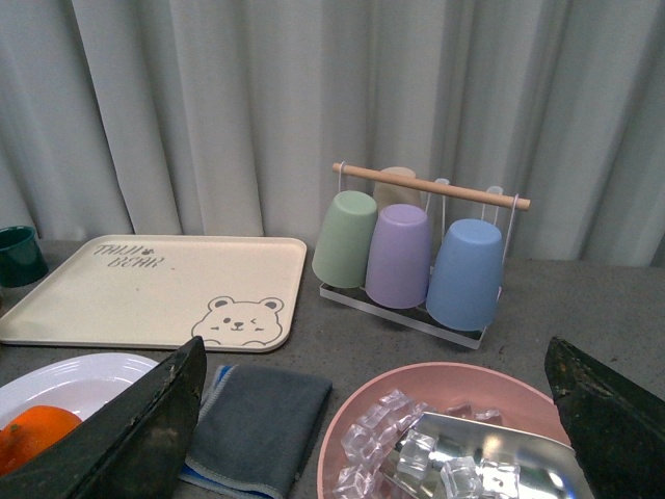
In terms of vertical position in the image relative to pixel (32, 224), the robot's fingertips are further down.
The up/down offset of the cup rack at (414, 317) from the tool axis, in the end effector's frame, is 26.7 centimetres down.
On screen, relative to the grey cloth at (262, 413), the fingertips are higher.
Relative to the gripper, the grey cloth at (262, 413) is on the left.
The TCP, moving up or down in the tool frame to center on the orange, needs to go 20.2 centimetres down.
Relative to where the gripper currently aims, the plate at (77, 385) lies 27.5 centimetres left and 26.2 centimetres down.
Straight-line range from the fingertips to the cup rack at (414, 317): 44.7 centimetres.
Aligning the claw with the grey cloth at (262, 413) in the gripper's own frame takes 7.7 centimetres left and 26.5 centimetres down.
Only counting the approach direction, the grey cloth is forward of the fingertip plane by 19.5 centimetres.
